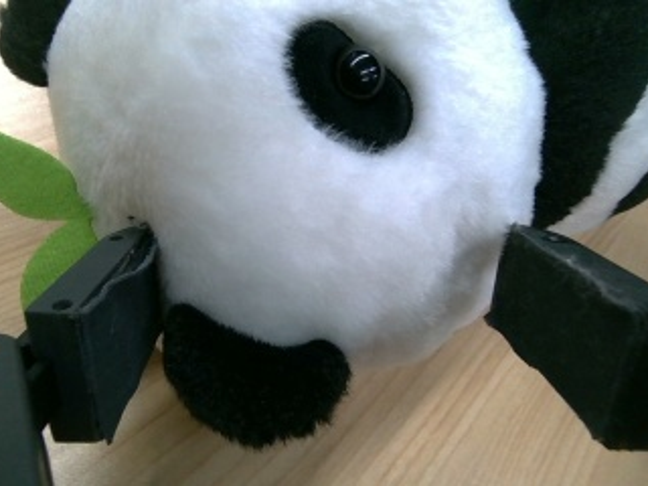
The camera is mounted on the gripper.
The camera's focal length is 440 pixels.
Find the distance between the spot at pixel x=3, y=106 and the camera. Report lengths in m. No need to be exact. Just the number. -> 0.16
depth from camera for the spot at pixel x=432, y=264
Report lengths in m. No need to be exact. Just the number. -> 0.10
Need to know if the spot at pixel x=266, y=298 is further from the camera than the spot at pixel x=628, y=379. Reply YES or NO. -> YES
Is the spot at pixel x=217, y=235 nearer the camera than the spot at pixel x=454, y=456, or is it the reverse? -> spot at pixel x=217, y=235
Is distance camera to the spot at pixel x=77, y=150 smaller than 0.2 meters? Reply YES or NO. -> YES
